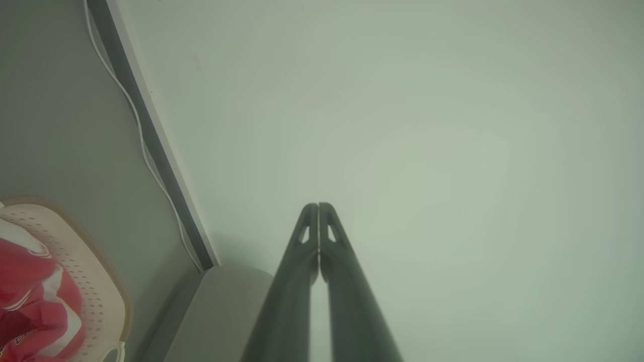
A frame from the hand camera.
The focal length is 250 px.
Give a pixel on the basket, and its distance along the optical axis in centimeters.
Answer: [101, 301], 40.6 centimeters
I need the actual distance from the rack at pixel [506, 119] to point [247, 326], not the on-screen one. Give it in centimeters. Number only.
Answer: Rack not found.
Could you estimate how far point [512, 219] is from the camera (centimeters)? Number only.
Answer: 76.1
